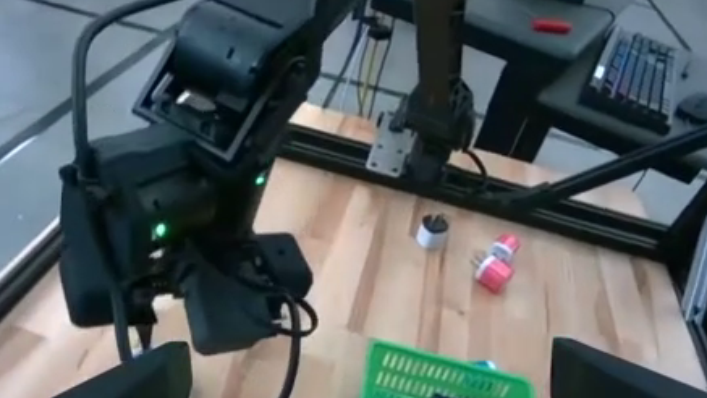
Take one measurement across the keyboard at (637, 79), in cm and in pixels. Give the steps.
Actual size ≈ 14.6 cm
Edges: (598, 64), (675, 94)
Size in the image = sqrt((675 - 598)^2 + (94 - 64)^2) = 83 px
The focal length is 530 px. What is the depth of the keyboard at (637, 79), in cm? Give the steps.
Depth = focal length * actual size / size in the image = 530 * 14.6 / 83 = 93.2 cm
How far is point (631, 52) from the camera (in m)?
1.031
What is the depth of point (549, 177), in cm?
82.7
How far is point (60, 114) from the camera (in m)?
2.206
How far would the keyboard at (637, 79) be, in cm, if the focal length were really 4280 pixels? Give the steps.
Depth = focal length * actual size / size in the image = 4280 * 14.6 / 83 = 752.9 cm
